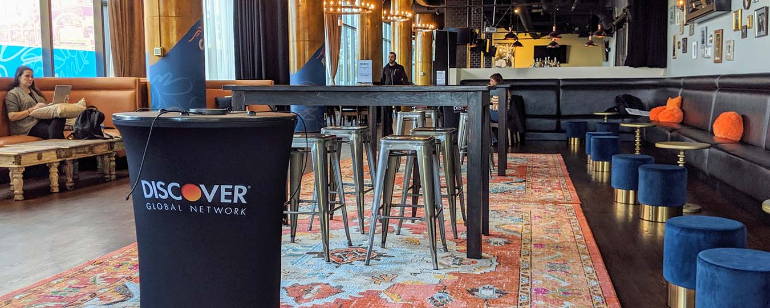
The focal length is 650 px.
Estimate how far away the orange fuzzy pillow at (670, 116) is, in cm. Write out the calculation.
Edges: (658, 114), (683, 116)
True span ≈ 31.6 cm
Span in the image = √((683 - 658)² + (116 - 114)²) = 25 px
Distance from the camera = focal length × true span / span in the image = 650 × 31.6 / 25 = 821.6 cm
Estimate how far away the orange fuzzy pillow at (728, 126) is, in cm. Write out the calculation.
Edges: (712, 126), (744, 126)
True span ≈ 28.5 cm
Span in the image = 744 - 712 = 32 px
Distance from the camera = focal length × true span / span in the image = 650 × 28.5 / 32 = 578.9 cm
